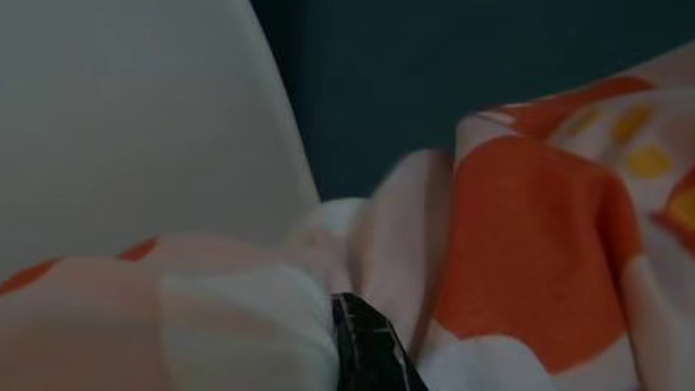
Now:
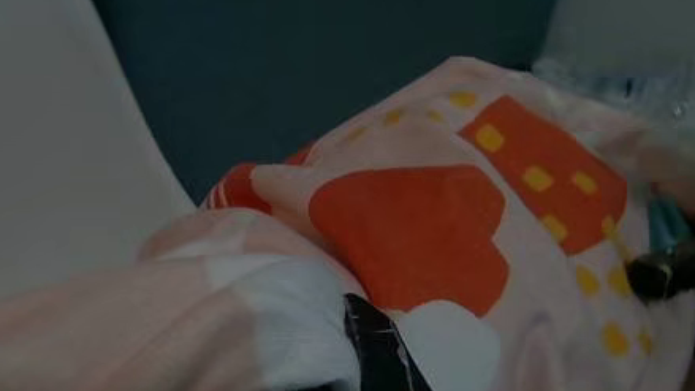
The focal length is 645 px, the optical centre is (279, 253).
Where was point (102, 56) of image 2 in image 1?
[277, 117]
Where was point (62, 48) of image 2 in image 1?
[240, 110]
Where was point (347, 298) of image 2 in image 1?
on the gripper
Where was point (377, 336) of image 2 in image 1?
on the gripper
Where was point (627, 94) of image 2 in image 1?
out of view
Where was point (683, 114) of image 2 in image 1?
out of view
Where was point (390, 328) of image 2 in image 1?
on the gripper
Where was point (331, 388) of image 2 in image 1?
on the gripper
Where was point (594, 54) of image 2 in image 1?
out of view
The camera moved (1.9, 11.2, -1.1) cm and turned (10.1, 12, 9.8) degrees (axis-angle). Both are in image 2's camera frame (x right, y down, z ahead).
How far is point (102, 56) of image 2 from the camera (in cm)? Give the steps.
Match in image 1: (277, 117)
Lens distortion: small
With the camera's turn undone = (277, 117) rotated by (-10.1, -12, -9.8) degrees = (128, 245)
Shift in y = 245 - 56 = 189 px
Pixels from centre = 245 - 253 = -8 px
Depth = (focal length · move down - pixels from centre · move ahead) / shift = (645 · 11.2 - (-8) · (-1.1)) / 189 = (7224 - 8.8) / 189 = 7215.2 / 189 = 38.2 cm
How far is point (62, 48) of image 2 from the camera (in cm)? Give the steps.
Match in image 1: (240, 110)
Lens distortion: small
With the camera's turn undone = (240, 110) rotated by (-10.1, -12, -9.8) degrees = (89, 243)
Shift in y = 243 - 48 = 195 px
Pixels from centre = 243 - 253 = -10 px
Depth = (focal length · move down - pixels from centre · move ahead) / shift = (645 · 11.2 - (-10) · (-1.1)) / 195 = (7224 - 11) / 195 = 7213 / 195 = 37.0 cm
